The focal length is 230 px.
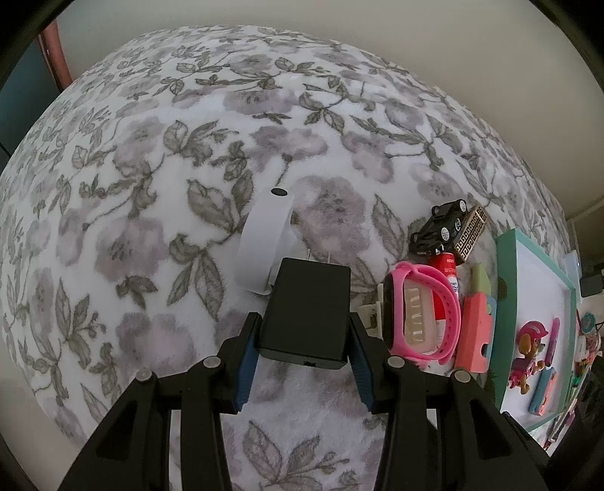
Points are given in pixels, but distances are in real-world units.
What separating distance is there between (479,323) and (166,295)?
241 mm

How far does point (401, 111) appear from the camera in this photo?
21.9cm

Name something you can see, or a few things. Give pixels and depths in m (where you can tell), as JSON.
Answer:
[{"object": "black plug adapter", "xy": [307, 314], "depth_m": 0.102}, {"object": "white band", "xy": [264, 242]}, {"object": "pink watch", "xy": [421, 314], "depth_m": 0.132}]

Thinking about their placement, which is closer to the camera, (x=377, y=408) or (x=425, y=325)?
(x=377, y=408)

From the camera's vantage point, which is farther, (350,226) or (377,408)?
(350,226)

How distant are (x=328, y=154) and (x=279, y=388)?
0.621 ft

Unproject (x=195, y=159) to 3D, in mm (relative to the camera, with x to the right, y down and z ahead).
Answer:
(-90, -85, 170)

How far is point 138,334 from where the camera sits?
0.127m

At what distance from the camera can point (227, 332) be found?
139mm

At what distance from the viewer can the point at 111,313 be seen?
12.6 cm

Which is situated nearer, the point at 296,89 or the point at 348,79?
the point at 296,89

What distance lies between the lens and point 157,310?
5.27 inches

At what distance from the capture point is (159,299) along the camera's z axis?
136 mm

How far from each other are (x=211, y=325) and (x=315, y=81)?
28.7cm

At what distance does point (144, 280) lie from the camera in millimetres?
138

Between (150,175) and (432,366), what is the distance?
285 millimetres

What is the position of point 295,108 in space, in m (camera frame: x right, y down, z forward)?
(-0.006, -0.155, 0.203)

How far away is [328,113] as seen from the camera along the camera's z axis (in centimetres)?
20.7
